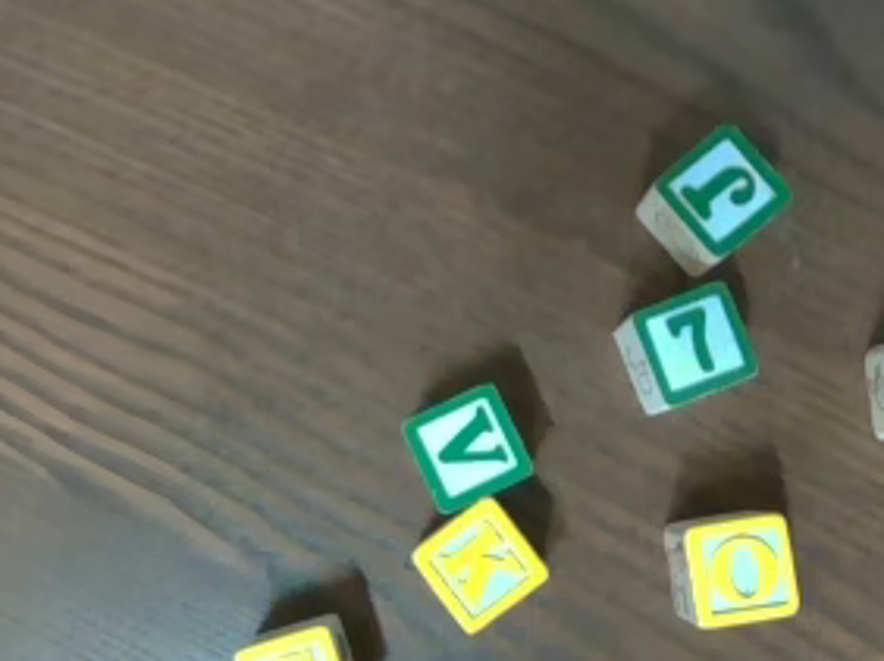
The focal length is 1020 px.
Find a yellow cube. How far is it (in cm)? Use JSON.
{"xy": [478, 562], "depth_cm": 30.0}
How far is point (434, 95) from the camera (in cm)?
33.5
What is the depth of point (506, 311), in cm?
33.2
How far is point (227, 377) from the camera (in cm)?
33.7
